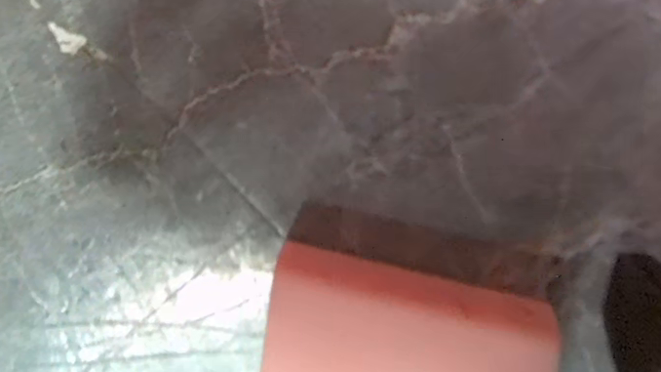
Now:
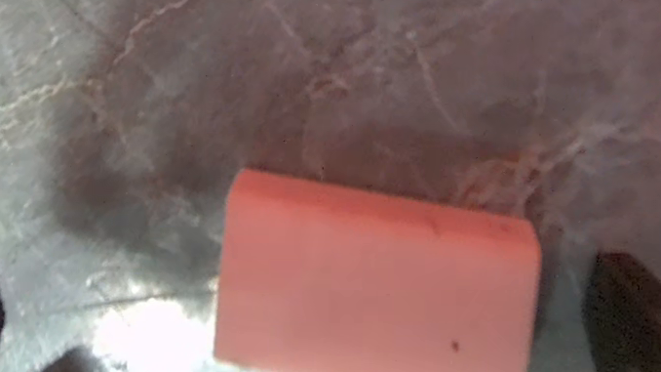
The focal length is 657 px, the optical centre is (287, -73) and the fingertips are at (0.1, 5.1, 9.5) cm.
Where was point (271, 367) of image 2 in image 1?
out of view
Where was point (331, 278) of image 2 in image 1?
[365, 347]
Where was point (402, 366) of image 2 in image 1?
out of view
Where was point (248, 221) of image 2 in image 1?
[289, 288]
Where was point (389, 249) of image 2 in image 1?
[420, 323]
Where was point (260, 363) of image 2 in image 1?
out of view
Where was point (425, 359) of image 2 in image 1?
out of view
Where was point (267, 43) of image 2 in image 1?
[312, 126]
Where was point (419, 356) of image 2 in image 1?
out of view
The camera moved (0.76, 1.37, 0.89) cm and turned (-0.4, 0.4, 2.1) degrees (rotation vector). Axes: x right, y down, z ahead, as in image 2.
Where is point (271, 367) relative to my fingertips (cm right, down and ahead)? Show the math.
Match in image 1: out of view, so can't triangulate
Depth by eye ≈ 9.7 cm
Right of the camera ≈ -0.2 cm
Down from the camera ≈ 6.1 cm
From the fingertips = (right, down, depth) - fingertips = (-0.2, 6.1, 9.7) - (0.1, 5.1, 9.5) = (-0.3, 1.0, 0.2) cm
Would closing now pinch that exact spot? yes
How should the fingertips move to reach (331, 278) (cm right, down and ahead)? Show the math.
Match in image 1: (365, 347)
Lens distortion: small, but non-square pixels can throw off triangulation
Depth by eye ≈ 9.5 cm
Right of the camera ≈ 0.6 cm
Down from the camera ≈ 4.7 cm
From the fingertips = (right, down, depth) - fingertips = (0.6, 4.7, 9.5) - (0.1, 5.1, 9.5) = (0.5, -0.4, 0.0) cm
Would closing now pinch that exact spot? yes
